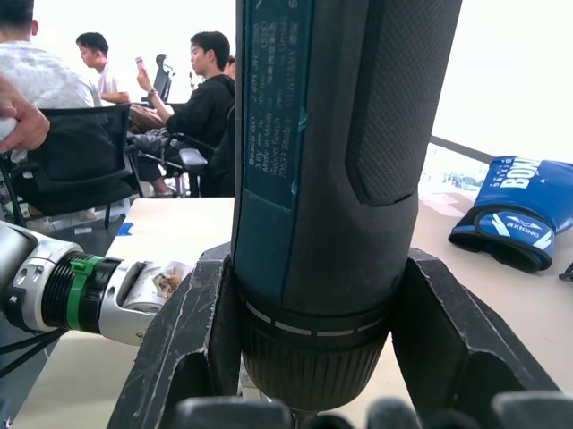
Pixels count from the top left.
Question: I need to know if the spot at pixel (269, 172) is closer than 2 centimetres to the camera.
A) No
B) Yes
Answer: A)

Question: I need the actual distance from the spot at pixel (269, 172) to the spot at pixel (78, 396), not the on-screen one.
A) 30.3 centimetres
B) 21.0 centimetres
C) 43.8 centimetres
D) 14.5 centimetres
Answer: A)

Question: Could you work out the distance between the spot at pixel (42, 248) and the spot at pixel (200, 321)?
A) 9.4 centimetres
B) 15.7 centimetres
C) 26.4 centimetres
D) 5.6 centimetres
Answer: C)

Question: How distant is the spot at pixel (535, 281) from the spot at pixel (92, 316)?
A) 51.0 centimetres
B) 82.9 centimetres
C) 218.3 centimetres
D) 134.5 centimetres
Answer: A)

